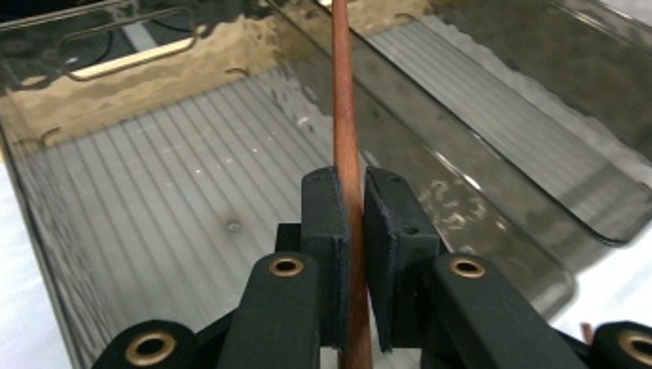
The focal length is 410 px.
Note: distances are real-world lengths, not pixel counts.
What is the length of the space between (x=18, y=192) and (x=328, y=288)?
0.140 m

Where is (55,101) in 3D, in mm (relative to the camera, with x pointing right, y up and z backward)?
(-169, 52, -250)

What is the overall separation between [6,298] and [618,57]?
39.3cm

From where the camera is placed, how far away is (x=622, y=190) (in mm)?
283

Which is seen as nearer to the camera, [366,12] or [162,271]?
[162,271]

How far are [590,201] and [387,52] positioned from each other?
0.631ft

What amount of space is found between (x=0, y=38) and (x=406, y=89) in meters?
0.216

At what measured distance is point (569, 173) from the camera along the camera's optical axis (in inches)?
11.31

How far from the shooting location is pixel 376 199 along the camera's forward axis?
91mm

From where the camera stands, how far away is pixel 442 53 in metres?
0.359

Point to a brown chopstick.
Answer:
[340, 82]

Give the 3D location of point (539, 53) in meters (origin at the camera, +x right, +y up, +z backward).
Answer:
(0.164, 0.101, -0.317)

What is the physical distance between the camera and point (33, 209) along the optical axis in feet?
0.498

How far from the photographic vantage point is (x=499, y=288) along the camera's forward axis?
67mm

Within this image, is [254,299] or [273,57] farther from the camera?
[273,57]

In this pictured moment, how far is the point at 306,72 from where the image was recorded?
0.805 feet

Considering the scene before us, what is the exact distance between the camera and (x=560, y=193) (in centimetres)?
27.6

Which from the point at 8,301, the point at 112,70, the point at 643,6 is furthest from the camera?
the point at 643,6
